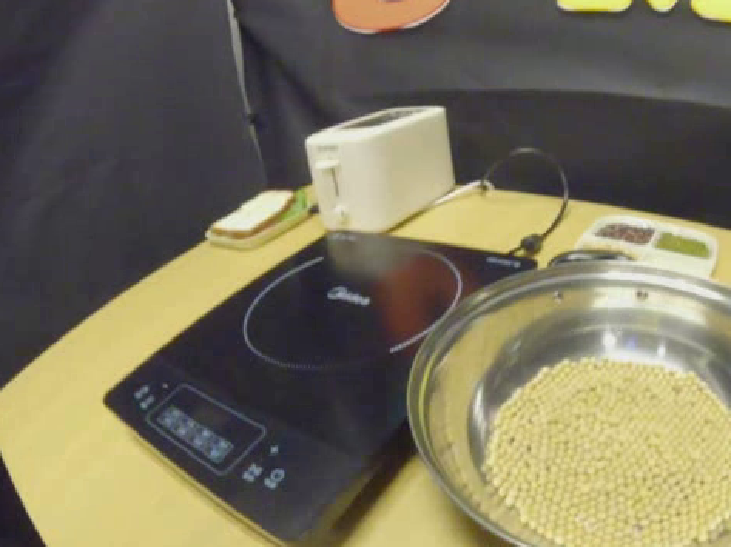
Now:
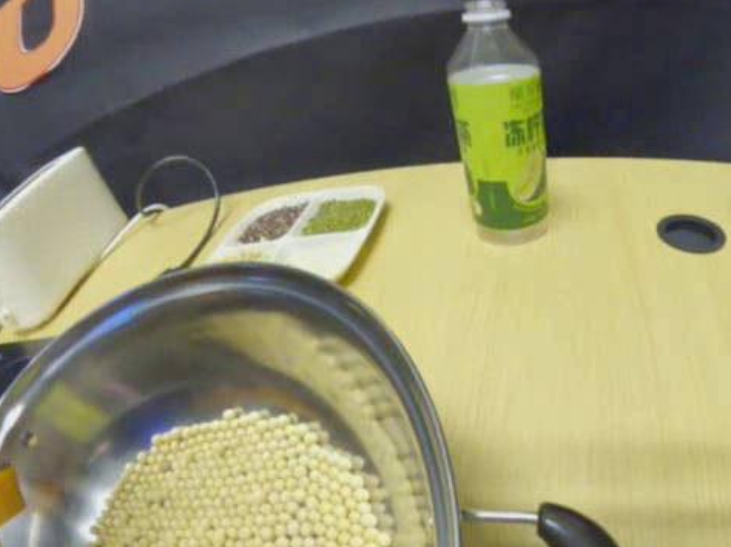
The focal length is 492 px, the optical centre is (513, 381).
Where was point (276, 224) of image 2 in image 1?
[630, 234]
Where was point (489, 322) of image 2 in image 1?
out of view
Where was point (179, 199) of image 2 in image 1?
[510, 184]
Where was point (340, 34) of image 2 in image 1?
[689, 104]
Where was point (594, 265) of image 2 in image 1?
out of view
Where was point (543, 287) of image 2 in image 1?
out of view
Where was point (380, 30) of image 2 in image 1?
[721, 112]
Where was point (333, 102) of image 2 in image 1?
[667, 156]
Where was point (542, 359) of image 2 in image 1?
out of view
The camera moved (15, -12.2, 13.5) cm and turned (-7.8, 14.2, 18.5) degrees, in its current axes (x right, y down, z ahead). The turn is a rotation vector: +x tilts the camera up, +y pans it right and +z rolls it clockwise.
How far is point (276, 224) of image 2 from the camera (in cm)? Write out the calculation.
Match in image 1: (630, 234)
Lens distortion: too large to triangulate
Estimated depth ≈ 41.0 cm
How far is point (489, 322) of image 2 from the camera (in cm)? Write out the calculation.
Match in image 1: out of view, so can't triangulate
Estimated depth ≈ 32.6 cm
